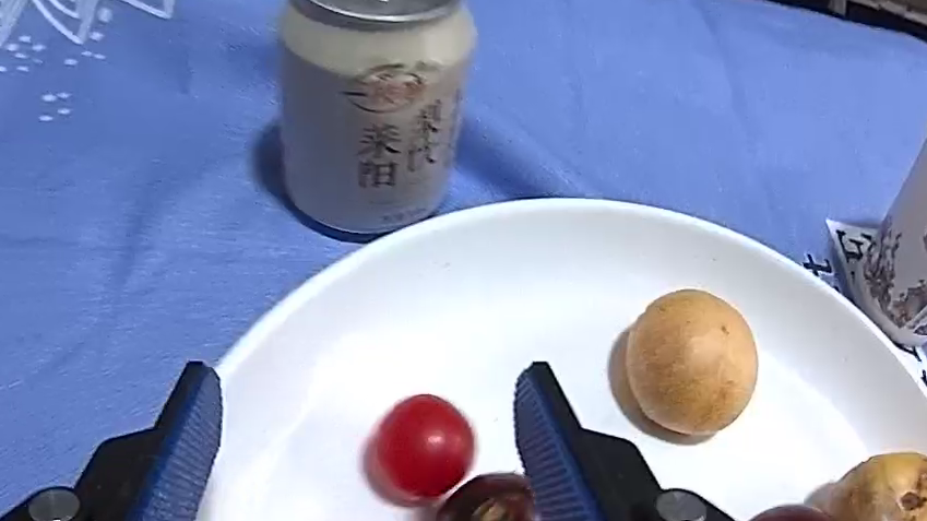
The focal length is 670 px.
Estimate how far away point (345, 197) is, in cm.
23.0
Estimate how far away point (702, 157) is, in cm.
28.6
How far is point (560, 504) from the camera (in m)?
0.086
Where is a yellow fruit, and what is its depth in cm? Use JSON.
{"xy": [688, 348], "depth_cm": 17.5}
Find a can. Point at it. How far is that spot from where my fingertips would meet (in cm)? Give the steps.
Where the fingertips would meet: pixel (363, 389), depth ≈ 13.1 cm
Can: pixel (378, 37), depth ≈ 19.1 cm
Forward = object depth − fingertip depth = 19.1 − 13.1 = 6.0 cm
Right of the fingertips ≈ 0.4 cm
Down from the fingertips ≈ -8.6 cm
Straight-line distance = √(forward² + right² + down²) = √(6.0² + 0.4² + (-8.6)²) = 10.5 cm
